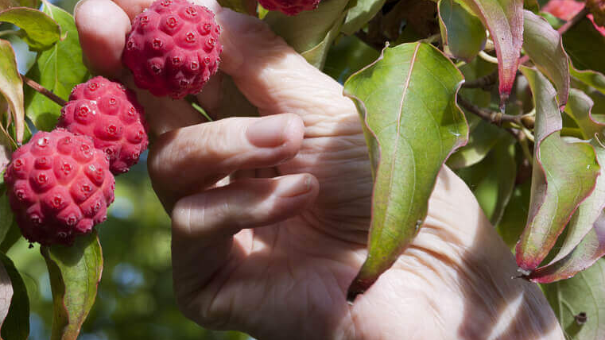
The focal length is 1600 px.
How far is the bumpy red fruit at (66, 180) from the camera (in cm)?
40.3
